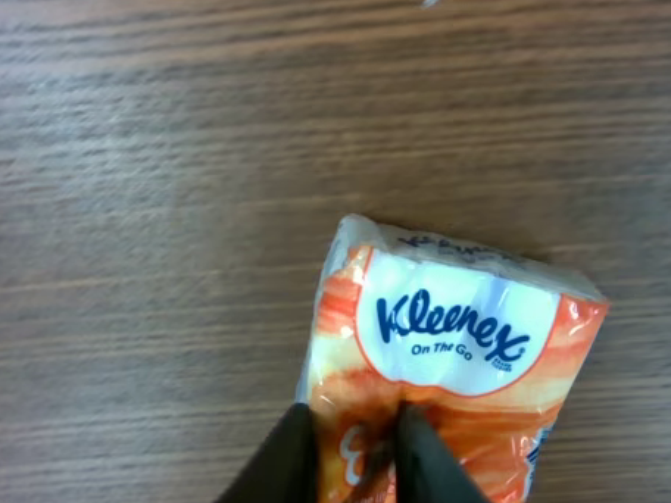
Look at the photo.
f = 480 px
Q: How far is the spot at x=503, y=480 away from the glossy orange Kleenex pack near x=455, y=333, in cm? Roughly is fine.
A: About 3cm
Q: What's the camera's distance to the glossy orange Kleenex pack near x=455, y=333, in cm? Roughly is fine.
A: About 8cm
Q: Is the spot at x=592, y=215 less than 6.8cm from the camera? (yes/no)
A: No
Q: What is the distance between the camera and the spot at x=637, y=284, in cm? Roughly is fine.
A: About 11cm
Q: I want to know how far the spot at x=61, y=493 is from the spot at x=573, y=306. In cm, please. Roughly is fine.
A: About 13cm
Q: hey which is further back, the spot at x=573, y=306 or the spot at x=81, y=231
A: The spot at x=81, y=231
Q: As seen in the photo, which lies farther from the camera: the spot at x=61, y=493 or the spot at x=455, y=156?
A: The spot at x=61, y=493
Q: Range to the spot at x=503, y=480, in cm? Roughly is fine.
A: About 9cm
